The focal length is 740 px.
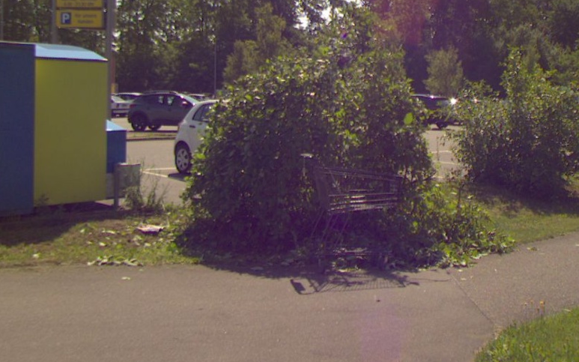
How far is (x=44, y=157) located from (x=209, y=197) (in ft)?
7.78

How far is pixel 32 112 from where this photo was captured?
9256 mm

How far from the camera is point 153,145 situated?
71.7ft

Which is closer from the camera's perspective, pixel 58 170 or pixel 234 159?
pixel 234 159

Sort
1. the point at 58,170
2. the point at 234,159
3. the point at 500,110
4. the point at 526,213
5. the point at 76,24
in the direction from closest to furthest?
the point at 234,159 < the point at 58,170 < the point at 526,213 < the point at 500,110 < the point at 76,24

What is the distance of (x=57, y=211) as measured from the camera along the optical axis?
9.46 meters

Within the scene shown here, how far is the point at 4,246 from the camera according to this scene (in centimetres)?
823

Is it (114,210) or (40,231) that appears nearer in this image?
(40,231)

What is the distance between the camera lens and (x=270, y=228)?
873 centimetres

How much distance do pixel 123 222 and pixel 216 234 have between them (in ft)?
4.95

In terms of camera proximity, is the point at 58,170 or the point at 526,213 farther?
the point at 526,213

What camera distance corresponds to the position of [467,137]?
553 inches

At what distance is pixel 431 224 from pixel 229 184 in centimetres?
238

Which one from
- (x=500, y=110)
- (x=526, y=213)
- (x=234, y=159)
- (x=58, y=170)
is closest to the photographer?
(x=234, y=159)

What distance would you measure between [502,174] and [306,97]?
6.88 meters

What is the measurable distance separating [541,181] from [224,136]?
23.4 feet

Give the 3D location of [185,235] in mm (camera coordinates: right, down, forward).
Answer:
(-1156, 582, 8554)

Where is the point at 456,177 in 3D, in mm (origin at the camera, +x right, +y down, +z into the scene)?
(3315, -74, 14559)

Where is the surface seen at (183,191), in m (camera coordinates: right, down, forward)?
(-1.28, 0.12, 9.24)

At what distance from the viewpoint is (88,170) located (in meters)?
10.2

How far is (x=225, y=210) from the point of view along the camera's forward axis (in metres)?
9.11

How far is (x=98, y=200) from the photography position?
10808mm

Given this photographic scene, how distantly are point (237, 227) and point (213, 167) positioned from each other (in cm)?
79
